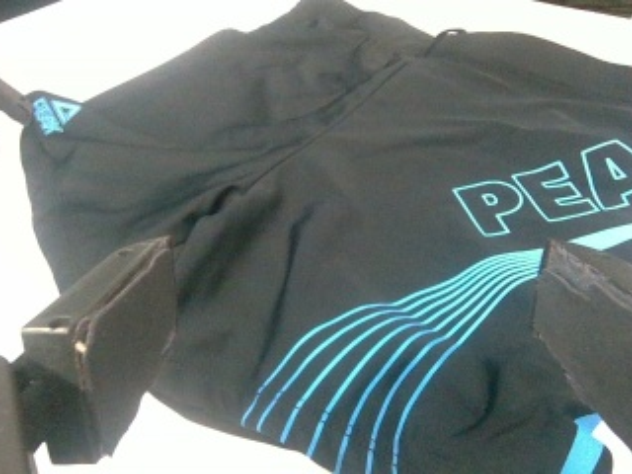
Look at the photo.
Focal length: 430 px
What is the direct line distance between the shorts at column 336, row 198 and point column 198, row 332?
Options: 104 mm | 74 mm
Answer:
104 mm
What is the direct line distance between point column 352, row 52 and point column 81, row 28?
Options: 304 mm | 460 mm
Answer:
304 mm
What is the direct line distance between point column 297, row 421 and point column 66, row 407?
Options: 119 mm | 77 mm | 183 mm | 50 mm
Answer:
119 mm
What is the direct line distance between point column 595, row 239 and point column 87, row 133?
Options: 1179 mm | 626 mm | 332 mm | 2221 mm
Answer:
332 mm
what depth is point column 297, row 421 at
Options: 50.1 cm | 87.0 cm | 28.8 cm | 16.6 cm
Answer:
16.6 cm
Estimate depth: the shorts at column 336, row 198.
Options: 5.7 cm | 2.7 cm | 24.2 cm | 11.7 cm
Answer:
24.2 cm
